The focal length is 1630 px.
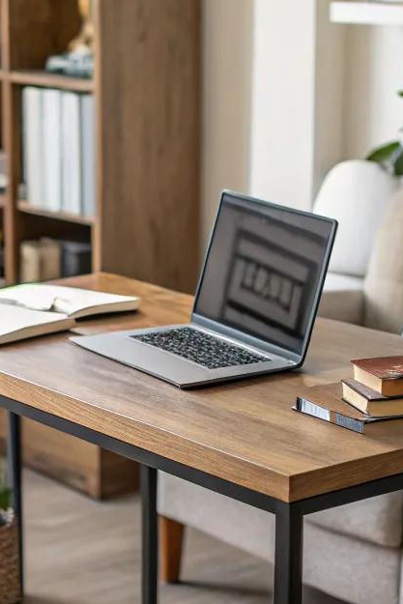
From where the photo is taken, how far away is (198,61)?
4.51 metres

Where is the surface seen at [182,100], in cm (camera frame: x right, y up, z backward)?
(-5, 55, -449)

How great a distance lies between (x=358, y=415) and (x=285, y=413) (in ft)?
0.37

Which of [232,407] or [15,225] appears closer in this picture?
[232,407]

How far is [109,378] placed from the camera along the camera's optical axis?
2.46 metres

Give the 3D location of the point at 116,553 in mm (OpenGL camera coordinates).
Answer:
(-212, -627, -4057)

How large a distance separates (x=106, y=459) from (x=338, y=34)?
128 centimetres

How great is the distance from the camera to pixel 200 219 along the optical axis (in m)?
4.60

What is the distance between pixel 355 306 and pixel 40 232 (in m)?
1.34

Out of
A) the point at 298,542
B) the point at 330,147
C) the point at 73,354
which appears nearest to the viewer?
the point at 298,542

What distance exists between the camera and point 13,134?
465 cm

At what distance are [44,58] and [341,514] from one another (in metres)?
2.02

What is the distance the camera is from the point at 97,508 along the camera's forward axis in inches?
173

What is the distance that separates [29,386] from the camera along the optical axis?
2426 mm

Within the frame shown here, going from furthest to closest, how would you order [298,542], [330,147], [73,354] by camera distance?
[330,147], [73,354], [298,542]

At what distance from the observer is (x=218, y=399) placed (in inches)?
93.1

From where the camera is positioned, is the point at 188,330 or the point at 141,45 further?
the point at 141,45

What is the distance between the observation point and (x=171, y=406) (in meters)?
2.32

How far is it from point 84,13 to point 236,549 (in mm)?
1562

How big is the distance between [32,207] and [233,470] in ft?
8.56

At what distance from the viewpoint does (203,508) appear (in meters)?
3.63

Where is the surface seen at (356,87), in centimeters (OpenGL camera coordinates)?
(40, 55, -422)

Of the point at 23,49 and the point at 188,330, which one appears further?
the point at 23,49
